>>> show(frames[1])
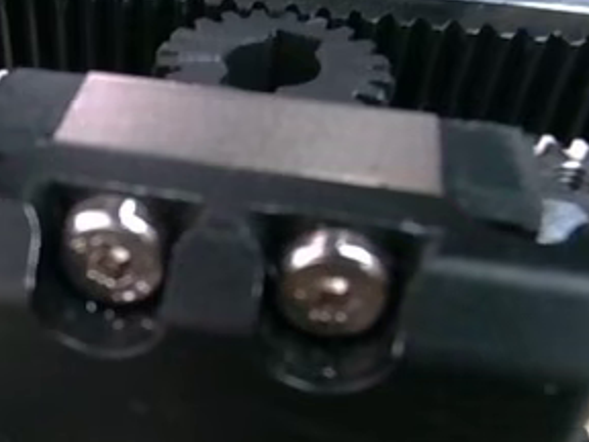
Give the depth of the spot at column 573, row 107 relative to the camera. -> 3 in.
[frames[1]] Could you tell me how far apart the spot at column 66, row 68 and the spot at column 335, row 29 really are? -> 1 in.
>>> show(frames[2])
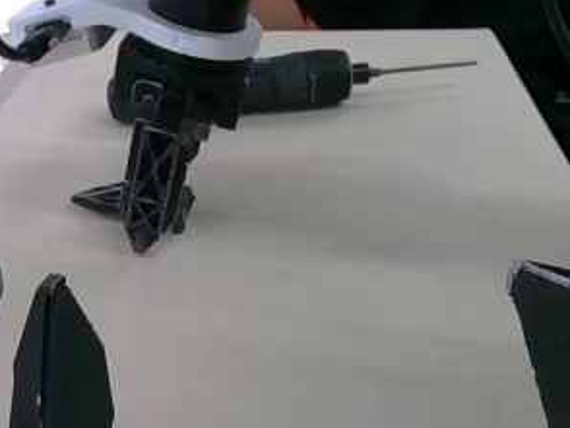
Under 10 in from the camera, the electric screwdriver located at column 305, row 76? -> No.
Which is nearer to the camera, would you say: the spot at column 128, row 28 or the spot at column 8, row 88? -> The spot at column 128, row 28.
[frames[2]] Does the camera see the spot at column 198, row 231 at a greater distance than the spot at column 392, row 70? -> No.
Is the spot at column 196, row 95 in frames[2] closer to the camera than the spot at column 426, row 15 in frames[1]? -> No.
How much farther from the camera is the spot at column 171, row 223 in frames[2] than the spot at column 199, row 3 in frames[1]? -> 14 in.
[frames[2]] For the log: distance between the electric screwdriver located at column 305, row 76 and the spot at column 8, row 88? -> 10 in.
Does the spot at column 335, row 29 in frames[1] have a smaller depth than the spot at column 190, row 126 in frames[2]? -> Yes.
